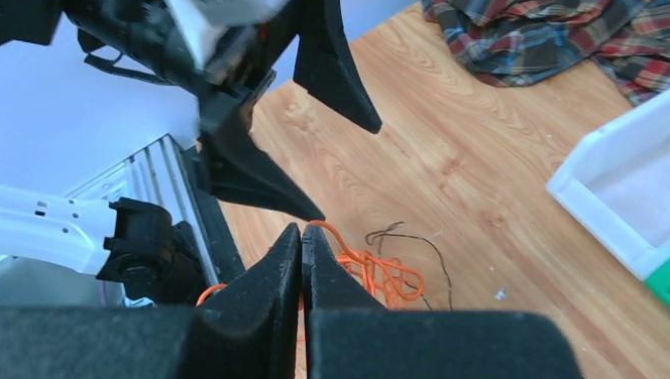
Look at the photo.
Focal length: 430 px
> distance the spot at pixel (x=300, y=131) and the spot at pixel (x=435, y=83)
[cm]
20.9
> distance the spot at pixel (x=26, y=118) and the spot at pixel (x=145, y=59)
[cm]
51.4
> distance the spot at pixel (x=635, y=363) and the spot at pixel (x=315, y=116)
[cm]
47.9
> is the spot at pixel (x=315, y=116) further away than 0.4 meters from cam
yes
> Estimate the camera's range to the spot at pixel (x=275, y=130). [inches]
26.4
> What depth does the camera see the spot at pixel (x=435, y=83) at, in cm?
62.3
